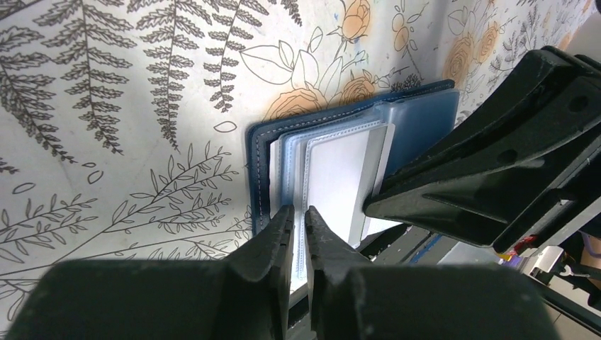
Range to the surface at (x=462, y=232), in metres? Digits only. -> 0.183
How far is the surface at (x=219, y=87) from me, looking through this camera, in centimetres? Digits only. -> 10.9
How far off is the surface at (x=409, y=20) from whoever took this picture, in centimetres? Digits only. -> 16.1
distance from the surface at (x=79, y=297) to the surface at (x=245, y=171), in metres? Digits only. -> 0.102
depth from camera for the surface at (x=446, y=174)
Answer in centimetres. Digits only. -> 16.1
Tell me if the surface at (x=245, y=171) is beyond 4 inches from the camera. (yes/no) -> Yes.
